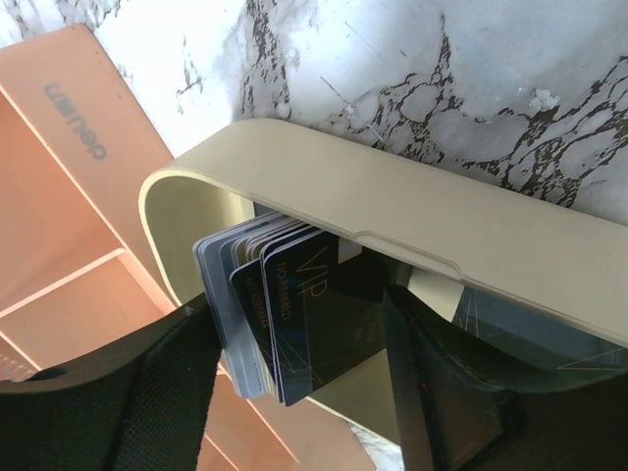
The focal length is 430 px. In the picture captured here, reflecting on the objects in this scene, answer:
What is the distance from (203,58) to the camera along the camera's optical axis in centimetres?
14.9

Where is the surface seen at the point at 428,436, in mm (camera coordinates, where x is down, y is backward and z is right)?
(41, -86, 24)

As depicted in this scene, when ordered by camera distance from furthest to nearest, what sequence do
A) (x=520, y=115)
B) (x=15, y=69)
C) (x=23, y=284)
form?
1. (x=23, y=284)
2. (x=15, y=69)
3. (x=520, y=115)

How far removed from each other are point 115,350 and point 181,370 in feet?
0.05

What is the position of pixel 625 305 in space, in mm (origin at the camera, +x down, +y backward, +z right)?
(14, -81, 61)

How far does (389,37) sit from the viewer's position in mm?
111

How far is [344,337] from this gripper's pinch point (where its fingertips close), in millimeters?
23

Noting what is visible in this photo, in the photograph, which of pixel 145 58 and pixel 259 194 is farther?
pixel 145 58

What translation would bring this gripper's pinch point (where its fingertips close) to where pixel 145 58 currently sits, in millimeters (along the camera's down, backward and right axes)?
(-88, -15, -61)

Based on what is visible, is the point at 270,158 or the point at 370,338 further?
the point at 370,338

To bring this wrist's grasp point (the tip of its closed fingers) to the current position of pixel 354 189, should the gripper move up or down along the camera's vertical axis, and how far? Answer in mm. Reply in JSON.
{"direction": "up", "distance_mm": 32}

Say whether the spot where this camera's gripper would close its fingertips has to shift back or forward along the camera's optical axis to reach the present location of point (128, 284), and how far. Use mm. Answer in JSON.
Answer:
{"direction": "forward", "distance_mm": 91}

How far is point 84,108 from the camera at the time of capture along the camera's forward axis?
0.549 feet

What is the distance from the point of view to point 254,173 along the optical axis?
11.4 cm

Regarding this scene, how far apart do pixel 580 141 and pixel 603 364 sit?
65 millimetres

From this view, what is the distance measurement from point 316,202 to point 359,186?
13 millimetres

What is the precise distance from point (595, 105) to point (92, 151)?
0.17 m

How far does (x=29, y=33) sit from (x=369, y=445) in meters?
0.30

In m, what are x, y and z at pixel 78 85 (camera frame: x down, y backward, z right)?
(-0.058, -0.166, -0.091)

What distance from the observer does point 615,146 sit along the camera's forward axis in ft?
0.32

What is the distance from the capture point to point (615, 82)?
91mm

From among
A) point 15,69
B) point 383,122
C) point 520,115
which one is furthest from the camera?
point 15,69

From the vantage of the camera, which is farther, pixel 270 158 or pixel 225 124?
pixel 225 124

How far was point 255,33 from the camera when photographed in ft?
0.43

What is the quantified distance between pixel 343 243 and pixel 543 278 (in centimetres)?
4.9

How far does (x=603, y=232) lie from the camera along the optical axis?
98mm

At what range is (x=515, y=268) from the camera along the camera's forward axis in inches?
3.49
